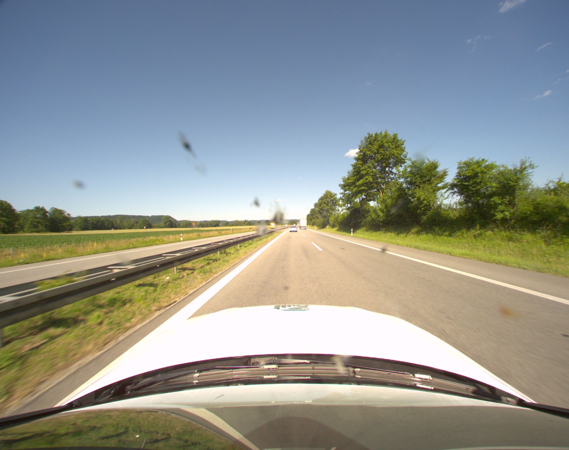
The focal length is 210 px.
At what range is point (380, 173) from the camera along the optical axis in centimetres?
3290

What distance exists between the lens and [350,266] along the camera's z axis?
25.5 feet

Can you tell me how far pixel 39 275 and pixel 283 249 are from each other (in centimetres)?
1054

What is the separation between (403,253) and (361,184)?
65.4ft

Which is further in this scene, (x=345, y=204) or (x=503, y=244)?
(x=345, y=204)

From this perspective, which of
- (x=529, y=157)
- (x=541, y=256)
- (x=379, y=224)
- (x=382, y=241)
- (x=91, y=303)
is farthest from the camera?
(x=379, y=224)

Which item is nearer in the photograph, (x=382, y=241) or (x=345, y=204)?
(x=382, y=241)

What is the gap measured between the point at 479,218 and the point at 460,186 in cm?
244

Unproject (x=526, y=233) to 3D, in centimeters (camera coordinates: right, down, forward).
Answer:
(1243, 49, 1114)

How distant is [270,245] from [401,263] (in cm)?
996

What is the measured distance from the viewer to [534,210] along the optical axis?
1100 centimetres

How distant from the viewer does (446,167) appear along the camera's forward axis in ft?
69.0

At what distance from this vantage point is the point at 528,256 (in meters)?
9.57

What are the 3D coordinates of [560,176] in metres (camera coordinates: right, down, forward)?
(17.09, -2.92, 13.37)

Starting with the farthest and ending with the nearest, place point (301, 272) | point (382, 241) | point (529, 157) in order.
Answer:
point (382, 241) > point (529, 157) > point (301, 272)

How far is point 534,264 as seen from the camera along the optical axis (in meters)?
7.52

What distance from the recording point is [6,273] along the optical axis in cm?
893

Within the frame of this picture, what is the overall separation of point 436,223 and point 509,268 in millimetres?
12575

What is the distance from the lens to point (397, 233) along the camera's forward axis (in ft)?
77.3

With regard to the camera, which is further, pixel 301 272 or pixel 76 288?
pixel 301 272

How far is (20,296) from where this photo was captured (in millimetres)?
2560

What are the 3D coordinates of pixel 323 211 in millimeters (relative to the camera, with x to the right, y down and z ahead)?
(11891, -3999, 73069)

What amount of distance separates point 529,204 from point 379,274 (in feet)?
38.0
